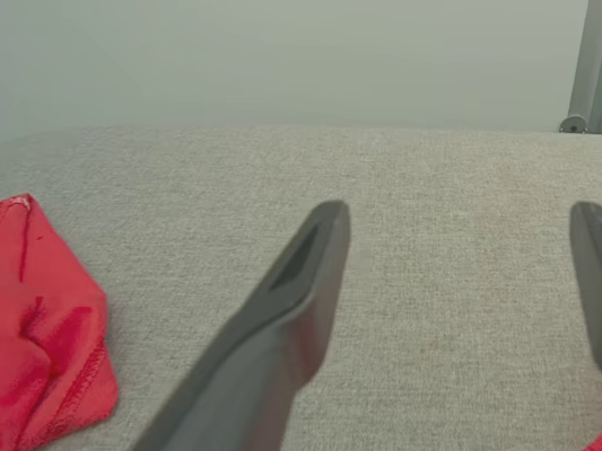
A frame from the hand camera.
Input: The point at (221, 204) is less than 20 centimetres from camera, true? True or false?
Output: false
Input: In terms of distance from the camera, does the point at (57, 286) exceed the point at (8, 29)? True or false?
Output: false
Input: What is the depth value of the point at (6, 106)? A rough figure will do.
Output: Around 83 centimetres.
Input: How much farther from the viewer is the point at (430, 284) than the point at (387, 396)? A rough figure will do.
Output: 4 centimetres.
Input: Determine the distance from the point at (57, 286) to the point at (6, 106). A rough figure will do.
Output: Estimated: 63 centimetres.
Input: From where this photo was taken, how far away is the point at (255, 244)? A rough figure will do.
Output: Roughly 31 centimetres.
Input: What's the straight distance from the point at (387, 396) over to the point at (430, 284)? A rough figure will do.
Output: Around 6 centimetres, point to point.
